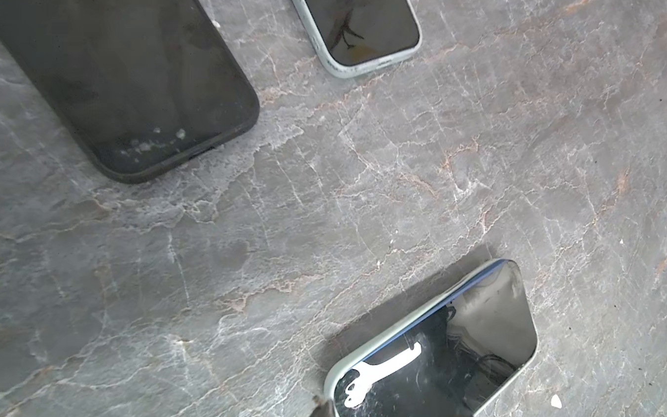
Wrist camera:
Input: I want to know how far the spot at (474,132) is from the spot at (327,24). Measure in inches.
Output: 5
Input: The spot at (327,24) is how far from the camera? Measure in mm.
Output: 200
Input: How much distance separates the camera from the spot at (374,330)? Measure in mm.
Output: 187
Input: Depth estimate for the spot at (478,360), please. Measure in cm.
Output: 20
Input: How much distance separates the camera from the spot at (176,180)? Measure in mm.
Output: 172
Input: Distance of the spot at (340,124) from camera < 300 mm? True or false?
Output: true
